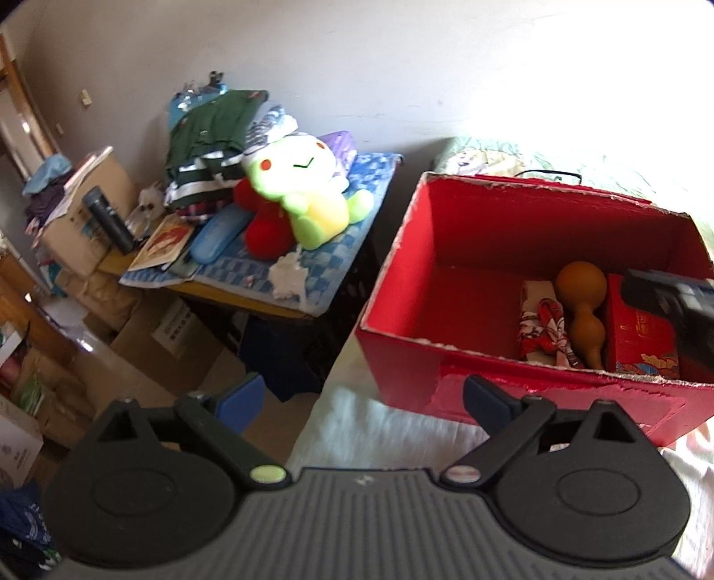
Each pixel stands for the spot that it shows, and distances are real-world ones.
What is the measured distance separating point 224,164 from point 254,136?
3.04 inches

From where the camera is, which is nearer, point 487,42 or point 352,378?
point 352,378

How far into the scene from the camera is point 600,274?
0.288 m

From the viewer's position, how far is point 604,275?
0.308 meters

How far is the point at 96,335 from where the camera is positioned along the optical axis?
2.994 ft

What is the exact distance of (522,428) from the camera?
75 mm

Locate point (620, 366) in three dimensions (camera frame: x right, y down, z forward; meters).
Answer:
(0.222, 0.061, 0.226)

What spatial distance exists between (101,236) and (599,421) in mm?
1102

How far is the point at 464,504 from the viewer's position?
0.051 meters

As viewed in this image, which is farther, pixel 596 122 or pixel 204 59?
pixel 204 59

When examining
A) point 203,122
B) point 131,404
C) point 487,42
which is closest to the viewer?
point 131,404

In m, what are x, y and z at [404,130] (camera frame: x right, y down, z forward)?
(0.079, -0.368, 0.670)

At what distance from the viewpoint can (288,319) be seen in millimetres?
445

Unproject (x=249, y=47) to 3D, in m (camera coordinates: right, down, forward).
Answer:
(-0.281, -0.591, 0.586)

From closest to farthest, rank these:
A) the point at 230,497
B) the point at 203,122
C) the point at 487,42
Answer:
the point at 230,497
the point at 487,42
the point at 203,122

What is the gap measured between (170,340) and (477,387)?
48.90 inches

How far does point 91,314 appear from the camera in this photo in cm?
90.3

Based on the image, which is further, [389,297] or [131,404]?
[389,297]

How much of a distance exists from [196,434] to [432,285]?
340 millimetres

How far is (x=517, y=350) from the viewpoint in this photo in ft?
1.004

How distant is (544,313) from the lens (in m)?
0.287

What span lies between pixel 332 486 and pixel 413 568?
23 millimetres

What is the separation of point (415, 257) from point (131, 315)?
3.398 ft
